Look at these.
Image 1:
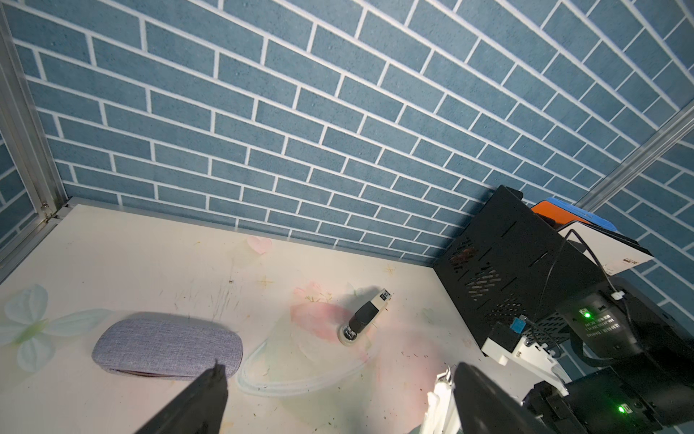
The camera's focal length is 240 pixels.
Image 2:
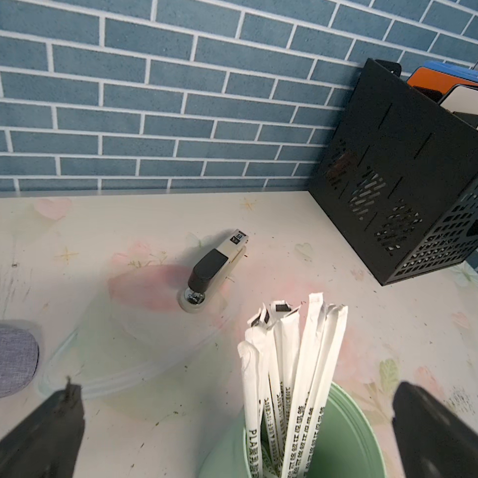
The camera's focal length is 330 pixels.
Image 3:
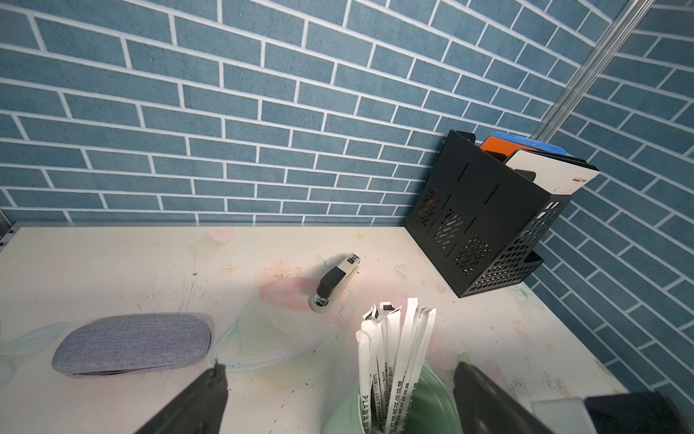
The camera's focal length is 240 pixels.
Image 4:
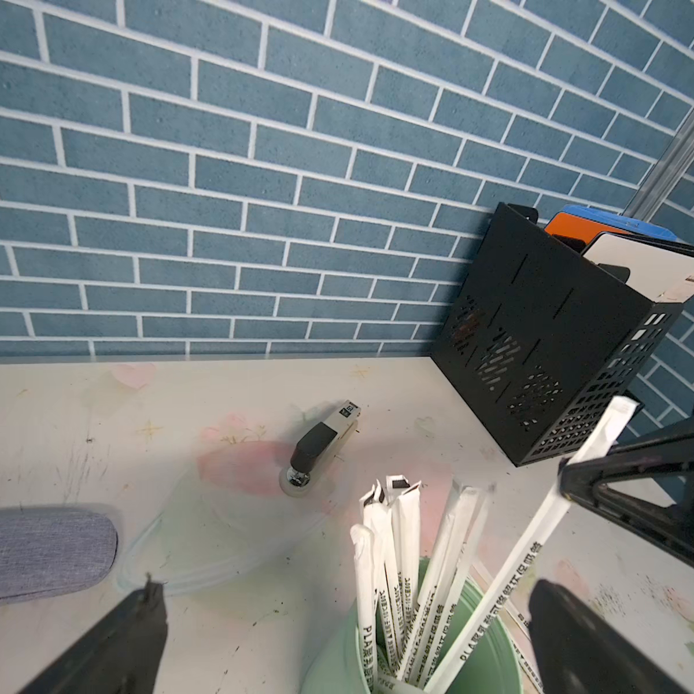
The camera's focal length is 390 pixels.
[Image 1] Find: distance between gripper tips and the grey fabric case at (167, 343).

311mm.

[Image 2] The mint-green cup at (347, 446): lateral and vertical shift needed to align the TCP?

Shift it 80mm right and 165mm down.

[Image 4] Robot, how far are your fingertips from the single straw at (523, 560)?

150mm.

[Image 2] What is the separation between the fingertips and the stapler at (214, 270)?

336mm, roughly.

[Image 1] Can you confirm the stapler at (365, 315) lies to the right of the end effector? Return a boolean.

true

